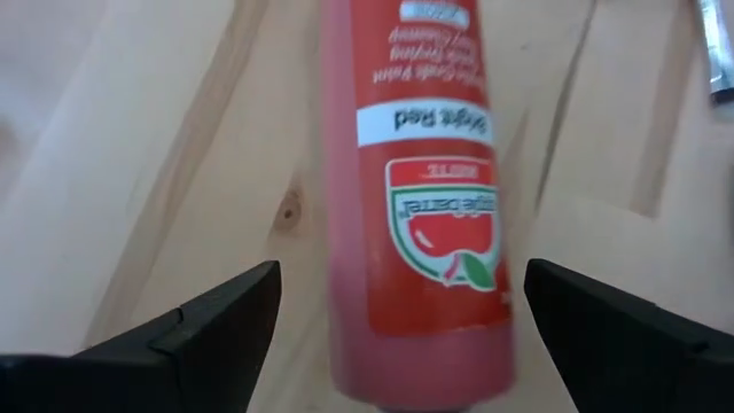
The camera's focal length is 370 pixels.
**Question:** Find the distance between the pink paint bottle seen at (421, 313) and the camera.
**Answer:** about 7.8 cm

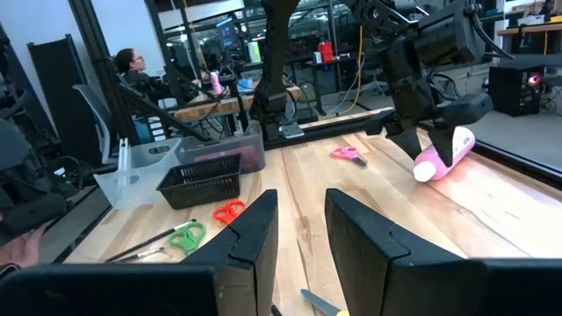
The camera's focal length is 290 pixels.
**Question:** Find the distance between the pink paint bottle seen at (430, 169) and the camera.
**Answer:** about 44.5 cm

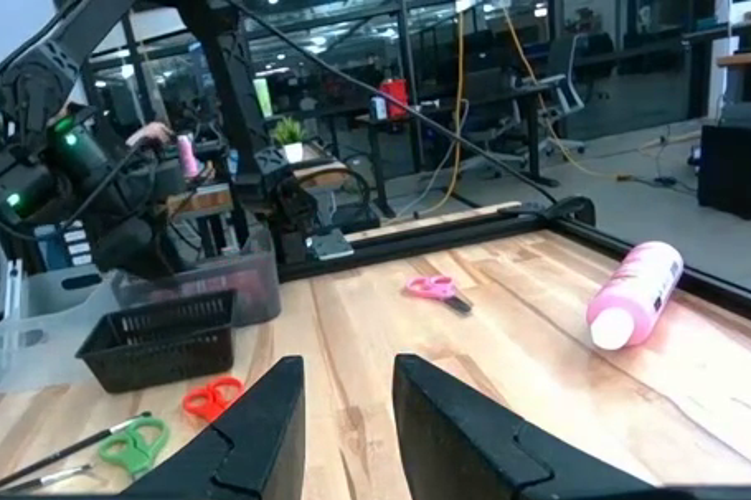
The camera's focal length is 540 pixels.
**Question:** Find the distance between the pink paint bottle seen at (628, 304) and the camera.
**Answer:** about 42.2 cm

